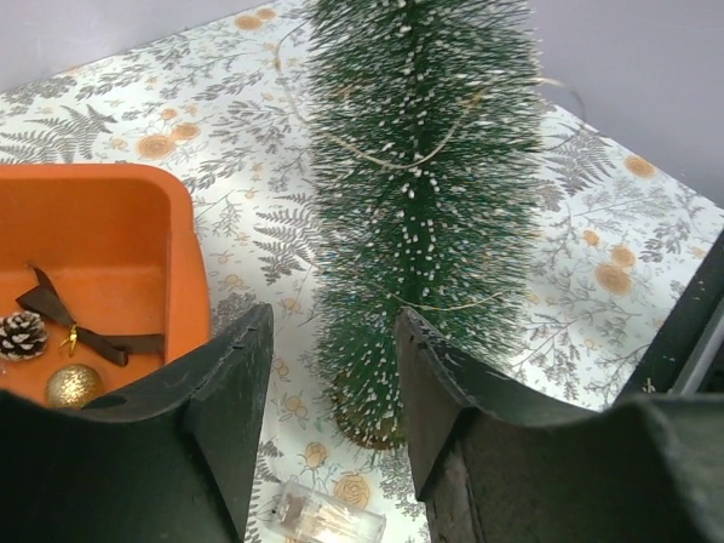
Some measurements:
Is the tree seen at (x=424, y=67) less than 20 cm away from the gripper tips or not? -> yes
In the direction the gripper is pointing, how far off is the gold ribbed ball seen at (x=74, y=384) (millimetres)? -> It's 65 mm.
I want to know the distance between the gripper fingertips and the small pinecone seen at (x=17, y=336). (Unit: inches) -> I estimate 12.4 in.
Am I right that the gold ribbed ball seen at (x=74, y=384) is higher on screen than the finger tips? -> No.
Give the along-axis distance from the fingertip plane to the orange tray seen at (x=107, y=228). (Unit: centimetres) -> I'd say 19.2 cm.
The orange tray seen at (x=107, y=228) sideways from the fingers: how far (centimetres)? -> Best guess: 19.5 cm left.
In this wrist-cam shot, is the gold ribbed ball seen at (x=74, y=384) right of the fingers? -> no
